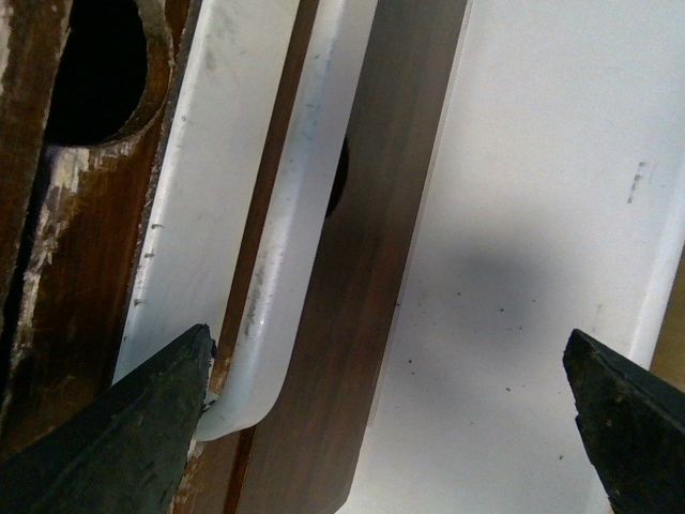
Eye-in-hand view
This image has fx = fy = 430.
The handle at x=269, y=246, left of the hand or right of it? left
